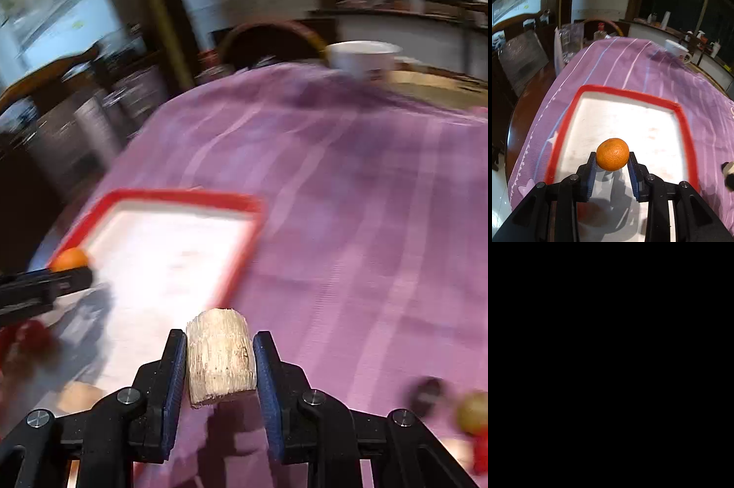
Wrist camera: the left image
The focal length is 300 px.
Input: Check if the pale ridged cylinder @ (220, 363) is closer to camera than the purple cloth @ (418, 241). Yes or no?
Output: yes
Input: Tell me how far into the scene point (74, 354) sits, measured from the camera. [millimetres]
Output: That's 224 mm.
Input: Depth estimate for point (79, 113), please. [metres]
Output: Maybe 0.366 m.
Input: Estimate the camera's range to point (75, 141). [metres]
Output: The depth is 0.621 m.
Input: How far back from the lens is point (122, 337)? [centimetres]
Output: The depth is 22.9 cm.
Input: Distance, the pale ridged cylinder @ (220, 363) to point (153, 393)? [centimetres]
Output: It comes to 3.2 cm.
